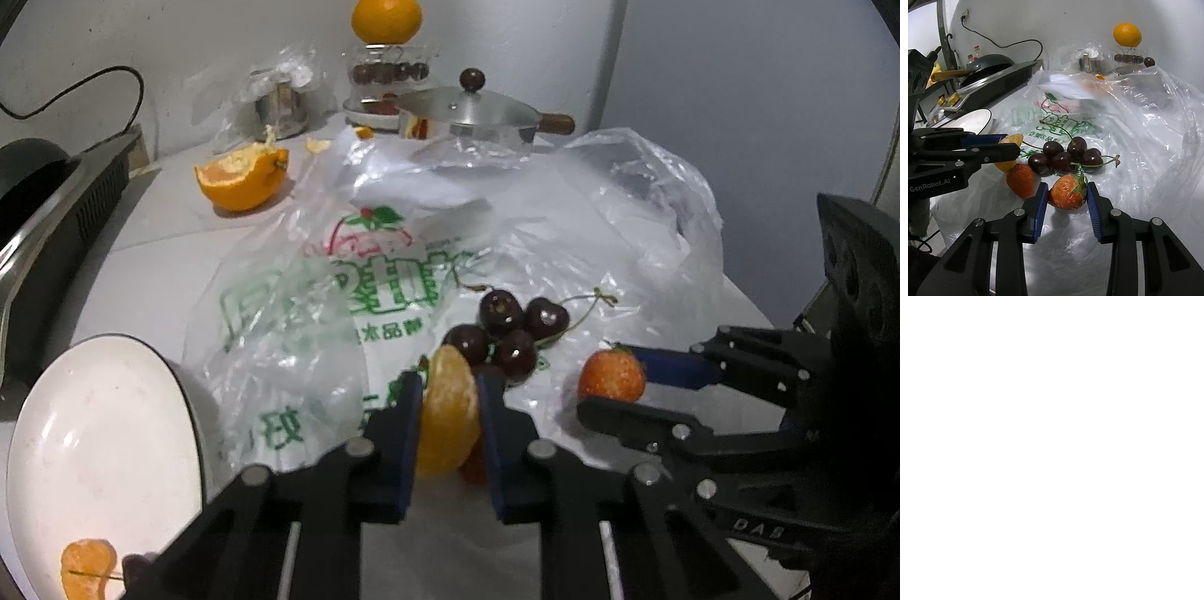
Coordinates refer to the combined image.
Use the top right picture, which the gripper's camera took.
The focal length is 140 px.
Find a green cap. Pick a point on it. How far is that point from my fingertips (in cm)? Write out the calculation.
Where the fingertips would meet: pixel (1067, 187), depth ≈ 12.9 cm
Green cap: pixel (1067, 193), depth ≈ 10.4 cm
Forward = object depth - fingertip depth = 10.4 - 12.9 = -2.5 cm
Right of the fingertips ≈ 0.0 cm
Down from the fingertips ≈ -0.2 cm
Total distance = sqrt(forward^2 + right^2 + down^2) = sqrt((-2.5)^2 + 0.0^2 + (-0.2)^2) = 2.5 cm
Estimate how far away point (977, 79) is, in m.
0.402
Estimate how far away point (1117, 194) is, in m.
0.136
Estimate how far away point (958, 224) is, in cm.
12.1
